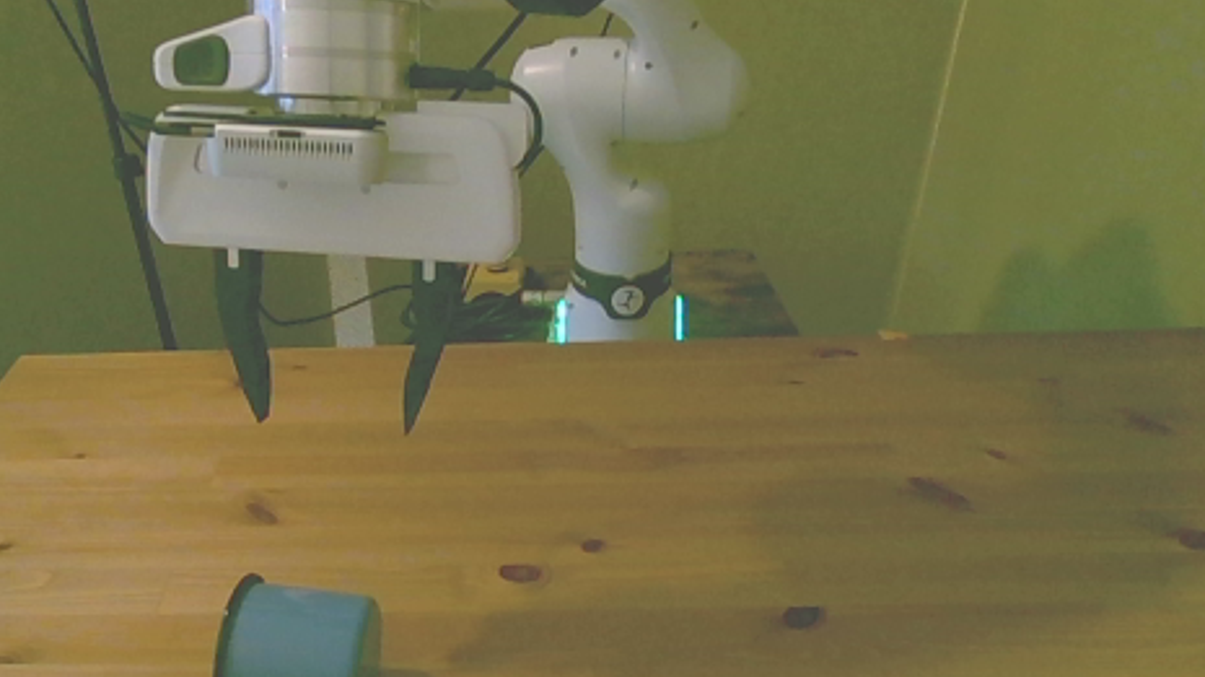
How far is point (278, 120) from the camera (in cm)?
51.1
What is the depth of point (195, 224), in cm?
54.0
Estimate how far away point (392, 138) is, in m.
0.51
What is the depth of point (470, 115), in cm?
49.9
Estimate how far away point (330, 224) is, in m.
0.53
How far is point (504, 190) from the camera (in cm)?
50.7
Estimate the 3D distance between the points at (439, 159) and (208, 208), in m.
0.13
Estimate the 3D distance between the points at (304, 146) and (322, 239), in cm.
4.8
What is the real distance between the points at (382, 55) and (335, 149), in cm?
5.5
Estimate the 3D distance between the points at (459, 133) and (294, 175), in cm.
9.0
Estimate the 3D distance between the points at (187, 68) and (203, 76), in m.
0.009
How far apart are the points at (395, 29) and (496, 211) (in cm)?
9.9
